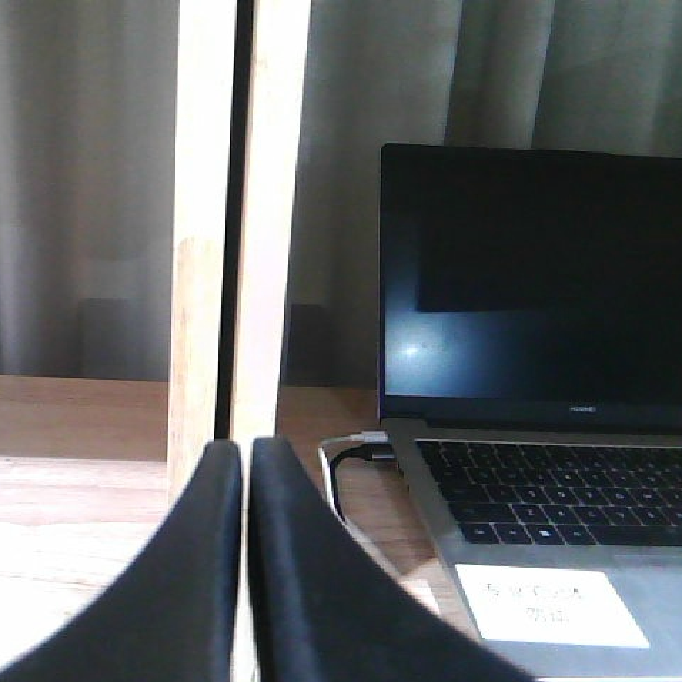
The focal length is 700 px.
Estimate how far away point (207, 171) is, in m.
0.236
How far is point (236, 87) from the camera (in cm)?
23.8
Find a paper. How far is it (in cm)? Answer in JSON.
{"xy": [520, 605], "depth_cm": 35.2}
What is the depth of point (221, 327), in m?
0.270
